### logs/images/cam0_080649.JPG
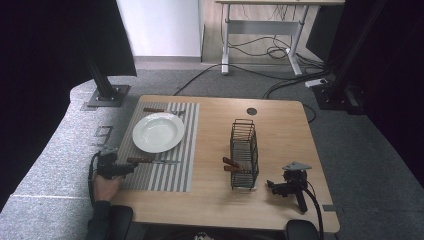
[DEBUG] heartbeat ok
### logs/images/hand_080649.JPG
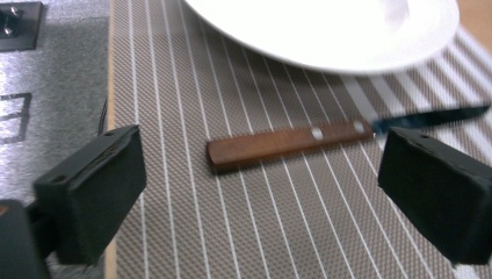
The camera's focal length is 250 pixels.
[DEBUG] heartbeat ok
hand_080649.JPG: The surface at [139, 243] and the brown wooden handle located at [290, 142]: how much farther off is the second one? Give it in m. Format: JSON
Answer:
{"result_m": 0.030}
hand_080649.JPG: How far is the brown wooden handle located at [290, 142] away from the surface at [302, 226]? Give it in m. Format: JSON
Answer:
{"result_m": 0.045}
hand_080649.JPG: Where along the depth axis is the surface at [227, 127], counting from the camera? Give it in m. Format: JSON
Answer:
{"result_m": 0.149}
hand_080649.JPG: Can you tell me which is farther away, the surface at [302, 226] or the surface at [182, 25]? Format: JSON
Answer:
{"result": "surface at [182, 25]"}
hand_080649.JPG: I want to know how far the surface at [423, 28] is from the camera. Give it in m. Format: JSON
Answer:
{"result_m": 0.170}
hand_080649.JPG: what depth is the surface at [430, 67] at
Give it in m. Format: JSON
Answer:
{"result_m": 0.199}
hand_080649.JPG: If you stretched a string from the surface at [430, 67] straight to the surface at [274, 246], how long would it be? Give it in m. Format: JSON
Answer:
{"result_m": 0.190}
